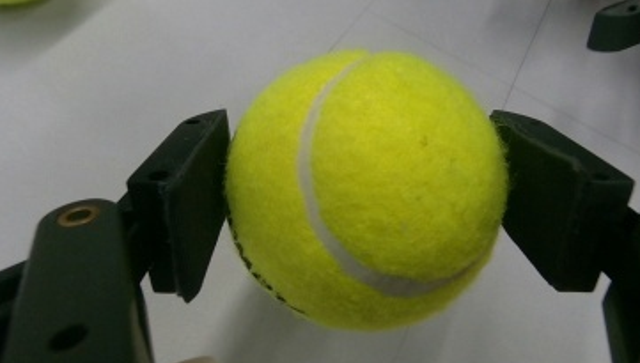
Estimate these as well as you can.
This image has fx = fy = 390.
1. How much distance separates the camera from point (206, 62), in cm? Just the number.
18.3
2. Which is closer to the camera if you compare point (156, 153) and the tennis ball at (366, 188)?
tennis ball at (366, 188)
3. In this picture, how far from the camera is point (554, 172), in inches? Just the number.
3.1
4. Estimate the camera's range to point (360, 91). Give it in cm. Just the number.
6.3
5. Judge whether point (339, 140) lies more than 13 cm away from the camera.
No.
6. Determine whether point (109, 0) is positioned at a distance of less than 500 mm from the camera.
Yes.
